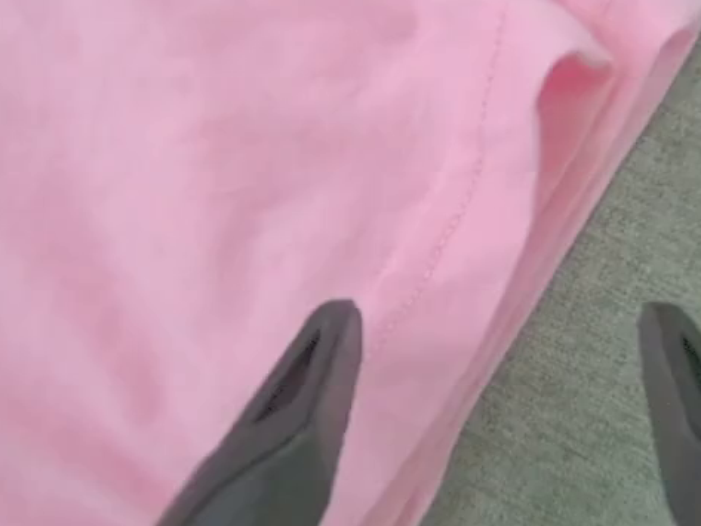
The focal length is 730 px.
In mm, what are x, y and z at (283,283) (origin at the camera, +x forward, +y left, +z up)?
(139, 12, -4)

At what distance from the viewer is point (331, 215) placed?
0.448 feet

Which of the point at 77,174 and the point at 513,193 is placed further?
the point at 77,174

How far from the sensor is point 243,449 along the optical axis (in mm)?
81

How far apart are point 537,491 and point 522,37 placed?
0.08m

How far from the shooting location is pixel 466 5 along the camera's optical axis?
12.7 centimetres

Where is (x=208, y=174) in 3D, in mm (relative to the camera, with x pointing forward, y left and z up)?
(142, 25, 17)

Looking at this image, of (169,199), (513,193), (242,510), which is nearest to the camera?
(242,510)

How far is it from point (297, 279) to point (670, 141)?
0.07m

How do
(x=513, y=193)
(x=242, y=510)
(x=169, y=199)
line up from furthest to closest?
(x=169, y=199)
(x=513, y=193)
(x=242, y=510)

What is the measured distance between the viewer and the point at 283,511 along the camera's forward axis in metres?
0.08

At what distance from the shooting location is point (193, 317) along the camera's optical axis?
144mm

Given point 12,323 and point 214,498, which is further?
point 12,323

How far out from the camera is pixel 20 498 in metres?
0.16

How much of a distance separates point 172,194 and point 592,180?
77 mm

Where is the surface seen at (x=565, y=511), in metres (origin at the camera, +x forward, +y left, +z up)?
(0.136, -0.041, -0.048)

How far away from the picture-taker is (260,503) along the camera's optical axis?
7.6 cm

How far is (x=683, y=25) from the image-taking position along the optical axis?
12.0cm

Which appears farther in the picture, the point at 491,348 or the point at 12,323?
the point at 12,323

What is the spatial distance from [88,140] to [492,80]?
0.255 feet

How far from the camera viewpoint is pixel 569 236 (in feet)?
0.42

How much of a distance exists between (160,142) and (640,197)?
0.295 feet

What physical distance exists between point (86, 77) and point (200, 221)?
0.04 meters
